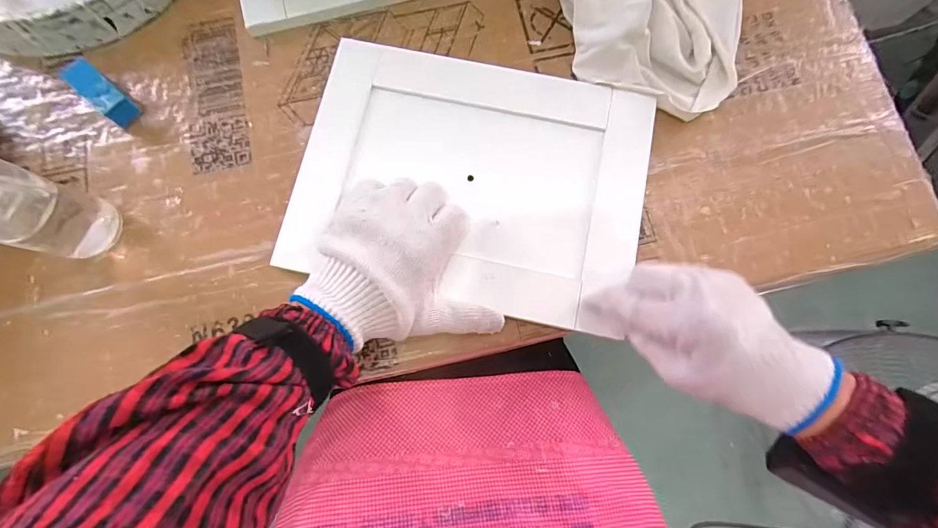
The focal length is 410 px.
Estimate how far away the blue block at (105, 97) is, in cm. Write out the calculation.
Endpoints: (67, 64), (134, 121)
Physical span ≈ 7.6 cm
Apparent span = √((134 − 67)² + (121 − 64)²) = 88 px
Depth = focal length × physical span ÷ apparent span = 410 × 7.6 ÷ 88 = 35.4 cm
